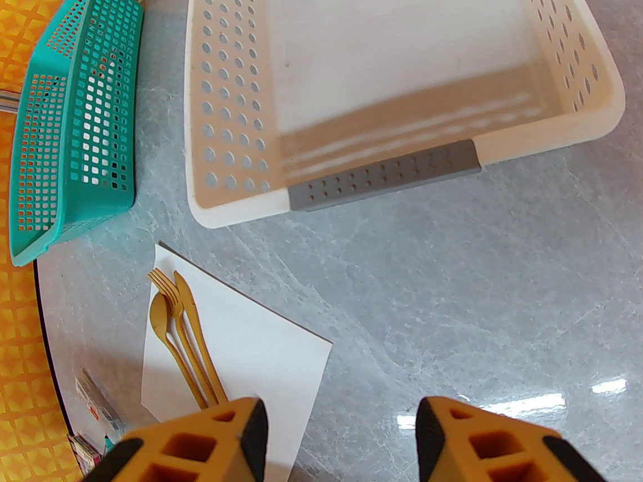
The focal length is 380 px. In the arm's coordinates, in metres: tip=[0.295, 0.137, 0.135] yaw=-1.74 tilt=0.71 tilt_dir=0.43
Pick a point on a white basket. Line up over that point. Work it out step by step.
White basket: at (366, 51)
Spot straight below the gripper: (438, 317)
Error right in the image ≈ -0.038 m
Error up in the image ≈ 0.173 m
Image right, in the arm's axes = (cos(yaw), sin(yaw)) = (cos(-1.74), sin(-1.74)) = (-0.168, -0.986)
Image up, in the arm's axes = (-sin(yaw), cos(yaw)) = (0.986, -0.168)
Move = error right · image right + error up · image up = -0.038 · (-0.168, -0.986) + 0.173 · (0.986, -0.168) = (0.177, 0.008) m
New position = tip + move = (0.295, 0.137) + (0.177, 0.008) = (0.472, 0.145) m
Distance to move = √(0.177² + 0.008²) = 0.177 m
Lined up to begin with (within 0.02 m)? 0.177 ≥ 0.02, so no
